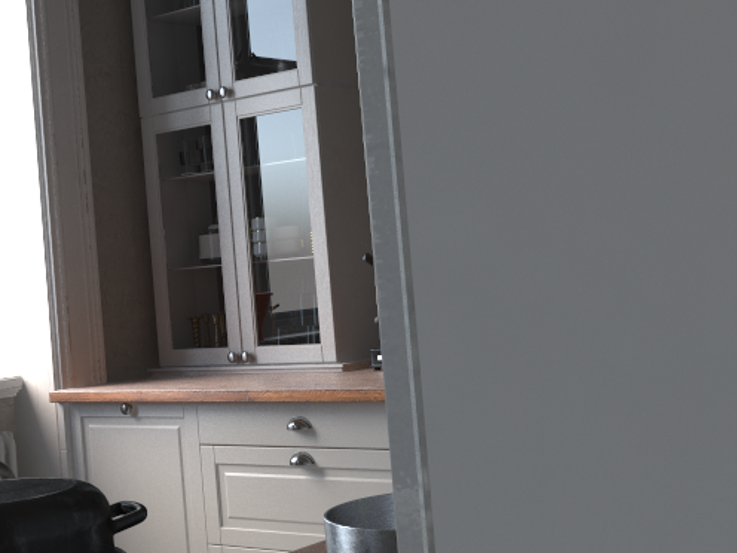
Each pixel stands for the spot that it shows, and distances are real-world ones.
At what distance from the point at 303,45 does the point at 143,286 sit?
1115mm

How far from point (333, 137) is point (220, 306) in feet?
2.38

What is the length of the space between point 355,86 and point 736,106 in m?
4.12

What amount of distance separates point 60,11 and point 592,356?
434cm

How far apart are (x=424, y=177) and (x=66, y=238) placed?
13.6 ft

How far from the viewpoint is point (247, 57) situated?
4.41 m

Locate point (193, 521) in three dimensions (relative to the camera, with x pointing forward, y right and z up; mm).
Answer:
(4026, -535, -746)

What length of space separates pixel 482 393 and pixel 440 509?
40 mm

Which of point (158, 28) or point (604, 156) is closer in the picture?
point (604, 156)

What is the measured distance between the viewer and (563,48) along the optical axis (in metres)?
0.38

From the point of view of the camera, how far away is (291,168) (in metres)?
4.32

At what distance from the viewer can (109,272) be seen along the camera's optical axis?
15.2ft

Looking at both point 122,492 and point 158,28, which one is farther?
point 158,28

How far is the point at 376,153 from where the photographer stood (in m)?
0.47

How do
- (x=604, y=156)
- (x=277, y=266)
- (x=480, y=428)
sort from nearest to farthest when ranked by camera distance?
(x=604, y=156) < (x=480, y=428) < (x=277, y=266)

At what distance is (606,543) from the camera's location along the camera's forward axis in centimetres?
38

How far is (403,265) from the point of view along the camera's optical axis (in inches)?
16.3

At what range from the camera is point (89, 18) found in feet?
15.1

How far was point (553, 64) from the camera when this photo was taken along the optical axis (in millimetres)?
380

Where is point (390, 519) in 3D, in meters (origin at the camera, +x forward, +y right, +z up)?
(1.17, 0.02, -0.21)

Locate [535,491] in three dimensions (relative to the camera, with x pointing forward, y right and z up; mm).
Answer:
(391, 49, -63)

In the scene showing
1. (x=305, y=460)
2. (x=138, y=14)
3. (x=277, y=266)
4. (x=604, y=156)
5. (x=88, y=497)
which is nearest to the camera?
(x=604, y=156)

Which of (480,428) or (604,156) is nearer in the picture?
(604,156)
